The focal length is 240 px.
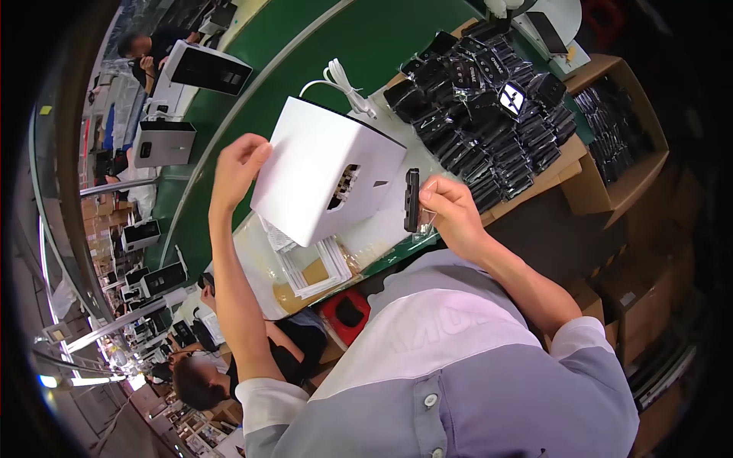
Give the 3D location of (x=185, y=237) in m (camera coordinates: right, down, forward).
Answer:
(-1.243, 0.031, 1.203)

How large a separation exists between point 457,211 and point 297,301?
719 millimetres

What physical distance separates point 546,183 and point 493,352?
51.7cm

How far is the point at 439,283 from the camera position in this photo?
14.03 inches

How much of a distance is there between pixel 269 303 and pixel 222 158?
76.2cm

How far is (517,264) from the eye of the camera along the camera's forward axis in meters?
0.287

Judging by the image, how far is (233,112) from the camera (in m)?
0.787

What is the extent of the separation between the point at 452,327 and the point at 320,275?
2.005 ft

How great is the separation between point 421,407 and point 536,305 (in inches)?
10.20

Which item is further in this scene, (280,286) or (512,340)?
(280,286)

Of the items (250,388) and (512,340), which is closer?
(512,340)

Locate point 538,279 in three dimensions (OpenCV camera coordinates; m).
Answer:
(0.251, 0.071, 0.287)

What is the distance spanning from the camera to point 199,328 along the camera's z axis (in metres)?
1.289

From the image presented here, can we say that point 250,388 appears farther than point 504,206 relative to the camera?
No

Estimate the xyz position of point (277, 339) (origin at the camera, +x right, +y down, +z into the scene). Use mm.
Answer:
(-407, 459, 886)

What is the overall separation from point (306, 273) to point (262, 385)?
20.98 inches

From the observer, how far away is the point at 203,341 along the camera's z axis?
1311mm

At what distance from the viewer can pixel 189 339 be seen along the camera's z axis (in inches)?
55.11

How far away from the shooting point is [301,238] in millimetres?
349

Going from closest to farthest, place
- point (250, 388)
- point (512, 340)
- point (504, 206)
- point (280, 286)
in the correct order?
1. point (512, 340)
2. point (250, 388)
3. point (504, 206)
4. point (280, 286)

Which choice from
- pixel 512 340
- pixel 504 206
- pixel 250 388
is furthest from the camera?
pixel 504 206

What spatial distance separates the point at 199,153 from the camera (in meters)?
0.919

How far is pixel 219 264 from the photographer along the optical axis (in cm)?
30.2
